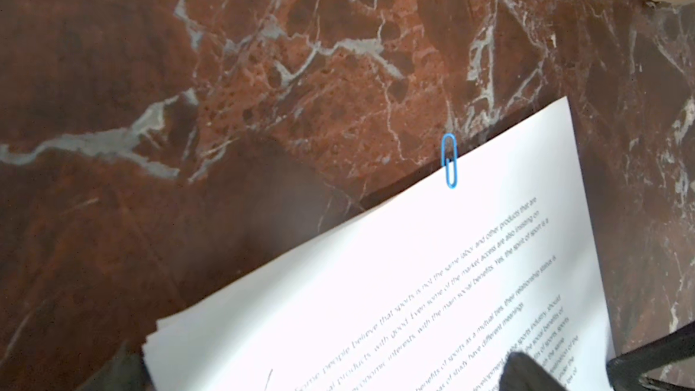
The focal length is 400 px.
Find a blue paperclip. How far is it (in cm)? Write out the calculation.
Pixel: (449, 161)
Opposite edges: (449, 133), (449, 187)
Size in pixels = 187 - 133 = 54 px
Actual size ≈ 2.1 cm
Depth = focal length · actual size / size in pixels = 400 · 2.1 / 54 = 15.6 cm
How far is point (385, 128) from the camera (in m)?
0.146
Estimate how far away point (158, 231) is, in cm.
10.5
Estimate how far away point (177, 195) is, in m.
0.107
